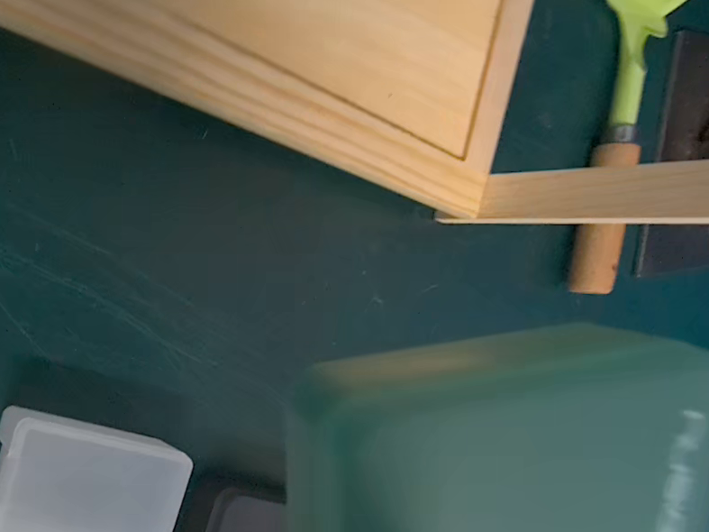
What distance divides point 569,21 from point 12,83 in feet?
0.999

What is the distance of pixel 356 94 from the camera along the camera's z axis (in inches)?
9.99

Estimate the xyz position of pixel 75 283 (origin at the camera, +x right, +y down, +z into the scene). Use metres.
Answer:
(-0.098, 0.005, 0.198)

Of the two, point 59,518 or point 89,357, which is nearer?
point 59,518

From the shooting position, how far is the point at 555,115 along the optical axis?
0.394 metres

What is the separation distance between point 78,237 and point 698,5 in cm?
43.0

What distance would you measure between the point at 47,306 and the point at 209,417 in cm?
8.6

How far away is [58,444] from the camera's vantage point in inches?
6.97

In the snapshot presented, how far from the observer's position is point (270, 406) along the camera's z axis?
0.271 m

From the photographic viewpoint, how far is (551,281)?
42.1cm

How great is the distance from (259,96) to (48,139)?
74 mm

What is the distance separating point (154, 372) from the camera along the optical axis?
0.225 m

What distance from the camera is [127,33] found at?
183 mm

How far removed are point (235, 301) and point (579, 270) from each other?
243 millimetres

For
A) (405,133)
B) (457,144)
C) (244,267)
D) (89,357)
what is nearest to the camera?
(89,357)

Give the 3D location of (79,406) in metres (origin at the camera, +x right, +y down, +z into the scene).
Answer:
(-0.100, 0.047, 0.203)

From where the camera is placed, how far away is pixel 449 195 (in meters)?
0.298

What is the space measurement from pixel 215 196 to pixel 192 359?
6.2cm

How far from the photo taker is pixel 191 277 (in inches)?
9.19

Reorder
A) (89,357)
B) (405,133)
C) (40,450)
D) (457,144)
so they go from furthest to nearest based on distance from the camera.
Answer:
(457,144), (405,133), (89,357), (40,450)

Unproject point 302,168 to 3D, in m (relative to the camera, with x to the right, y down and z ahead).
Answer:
(-0.025, -0.038, 0.269)

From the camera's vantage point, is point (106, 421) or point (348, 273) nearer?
point (106, 421)

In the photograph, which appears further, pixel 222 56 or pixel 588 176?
pixel 588 176
